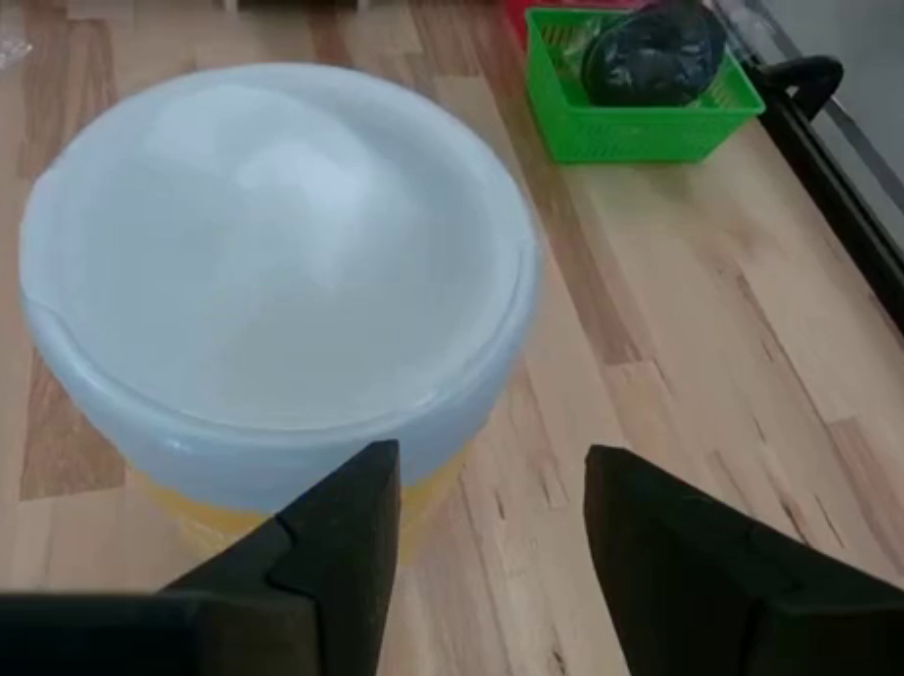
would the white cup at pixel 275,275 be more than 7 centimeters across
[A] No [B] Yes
[B] Yes
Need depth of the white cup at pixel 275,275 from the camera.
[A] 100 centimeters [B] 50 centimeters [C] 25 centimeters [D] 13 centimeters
[D] 13 centimeters
